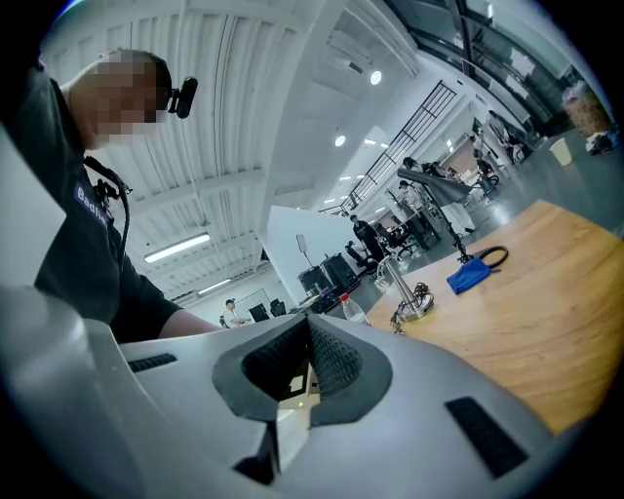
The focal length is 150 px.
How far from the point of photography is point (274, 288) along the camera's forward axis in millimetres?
4382

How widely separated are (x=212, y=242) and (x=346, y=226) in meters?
3.71

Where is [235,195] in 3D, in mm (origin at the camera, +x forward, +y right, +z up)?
(2296, -1298, 864)

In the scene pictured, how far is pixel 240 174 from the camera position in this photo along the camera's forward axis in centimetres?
193.4

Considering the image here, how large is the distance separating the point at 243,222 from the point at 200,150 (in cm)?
194.3

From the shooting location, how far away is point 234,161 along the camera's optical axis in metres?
1.73

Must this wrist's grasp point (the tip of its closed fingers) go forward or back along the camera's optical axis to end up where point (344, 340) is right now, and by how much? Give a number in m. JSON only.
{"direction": "back", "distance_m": 0.037}

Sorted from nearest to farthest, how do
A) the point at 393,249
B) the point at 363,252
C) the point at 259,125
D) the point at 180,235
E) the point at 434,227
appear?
1. the point at 259,125
2. the point at 180,235
3. the point at 434,227
4. the point at 393,249
5. the point at 363,252

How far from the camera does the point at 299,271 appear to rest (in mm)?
3486

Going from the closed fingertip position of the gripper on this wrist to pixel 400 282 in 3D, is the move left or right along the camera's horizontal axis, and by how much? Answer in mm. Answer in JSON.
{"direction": "right", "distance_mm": 352}

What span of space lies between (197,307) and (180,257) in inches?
76.87

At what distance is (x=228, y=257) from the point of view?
3866 mm

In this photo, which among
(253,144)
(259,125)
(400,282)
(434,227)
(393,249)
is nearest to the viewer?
(400,282)

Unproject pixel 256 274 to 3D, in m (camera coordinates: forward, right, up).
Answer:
(4.457, -1.715, -0.908)

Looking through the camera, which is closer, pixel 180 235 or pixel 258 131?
pixel 258 131

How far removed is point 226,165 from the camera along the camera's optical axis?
67.14 inches

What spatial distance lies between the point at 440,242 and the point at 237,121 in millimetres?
3952

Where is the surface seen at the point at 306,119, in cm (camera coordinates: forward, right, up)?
(221.9, -8.3, 232.5)

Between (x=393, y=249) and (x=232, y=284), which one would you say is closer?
(x=393, y=249)

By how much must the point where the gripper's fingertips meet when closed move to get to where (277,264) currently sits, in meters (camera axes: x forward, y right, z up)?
(3.257, -0.779, -0.388)

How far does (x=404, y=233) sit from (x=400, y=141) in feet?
10.70

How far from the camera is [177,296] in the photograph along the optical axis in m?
3.58

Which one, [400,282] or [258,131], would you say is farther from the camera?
[258,131]

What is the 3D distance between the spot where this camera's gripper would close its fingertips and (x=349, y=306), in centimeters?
44.1

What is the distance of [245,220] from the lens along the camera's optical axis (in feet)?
10.14

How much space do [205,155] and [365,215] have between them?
4375 millimetres

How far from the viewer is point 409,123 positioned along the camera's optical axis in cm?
337.6
